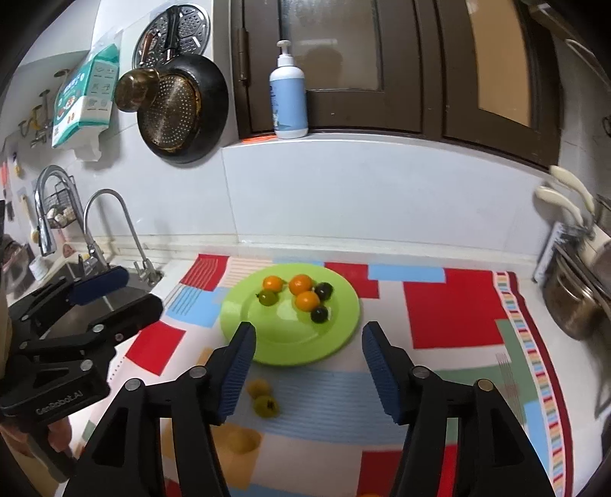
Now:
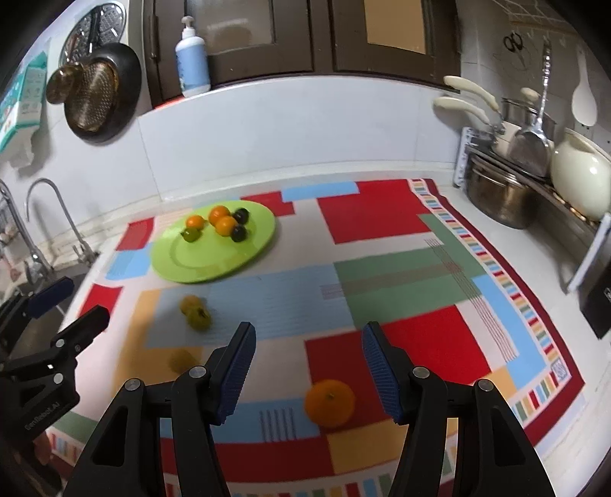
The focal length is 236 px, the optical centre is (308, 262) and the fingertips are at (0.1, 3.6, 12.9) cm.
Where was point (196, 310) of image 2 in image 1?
[266, 401]
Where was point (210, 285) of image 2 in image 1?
[282, 372]
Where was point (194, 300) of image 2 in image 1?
[265, 388]
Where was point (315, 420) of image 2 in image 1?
out of view
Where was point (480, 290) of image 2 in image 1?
[526, 418]
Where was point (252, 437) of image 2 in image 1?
out of view
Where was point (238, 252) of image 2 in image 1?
[314, 337]
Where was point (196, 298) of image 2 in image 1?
[267, 386]
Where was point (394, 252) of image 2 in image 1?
[465, 367]
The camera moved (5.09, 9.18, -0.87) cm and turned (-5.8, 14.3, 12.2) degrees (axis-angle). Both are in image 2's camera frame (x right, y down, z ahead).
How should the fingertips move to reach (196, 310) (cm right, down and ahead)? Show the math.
Same point in image 1: (266, 401)
Lens distortion: too large to triangulate
Depth by eye ≈ 23.5 cm
Right of the camera ≈ -12.4 cm
Down from the camera ≈ 5.2 cm
From the fingertips = (right, down, depth) - fingertips = (-12.4, 5.2, 23.5) - (0.1, 3.6, 12.9) = (-12.5, 1.6, 10.6) cm
Is that point where the fingertips would close? no
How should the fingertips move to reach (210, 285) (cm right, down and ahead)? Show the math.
Same point in image 1: (282, 372)
Lens distortion: too large to triangulate
Depth by eye ≈ 29.8 cm
Right of the camera ≈ -13.3 cm
Down from the camera ≈ 3.0 cm
From the fingertips = (right, down, depth) - fingertips = (-13.3, 3.0, 29.8) - (0.1, 3.6, 12.9) = (-13.4, -0.6, 16.9) cm
Is that point where the fingertips would close? no
